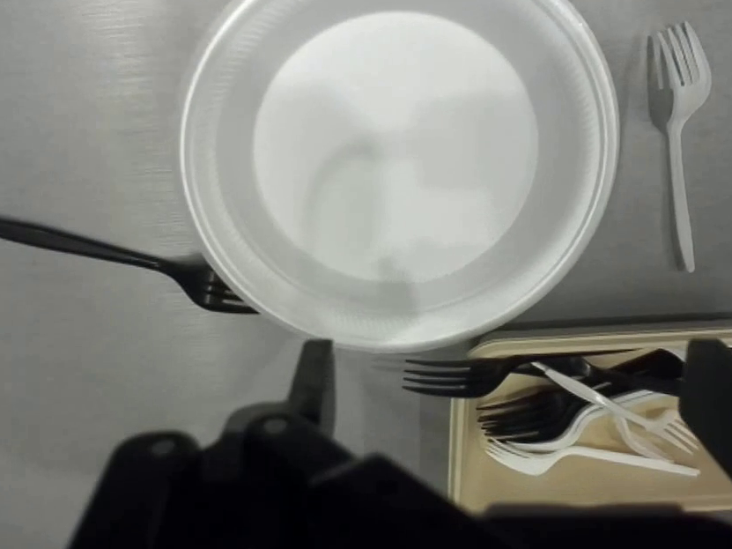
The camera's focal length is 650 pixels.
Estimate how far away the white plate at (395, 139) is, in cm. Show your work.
Physical size ~ 22.4 cm
Edge pixels: (180, 155), (617, 155)
Apparent size = 617 - 180 = 437 px
Distance from the camera = focal length * physical size / apparent size = 650 * 22.4 / 437 = 33.3 cm
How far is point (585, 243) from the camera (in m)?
0.367
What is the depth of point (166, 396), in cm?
43.1
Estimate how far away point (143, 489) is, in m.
0.098
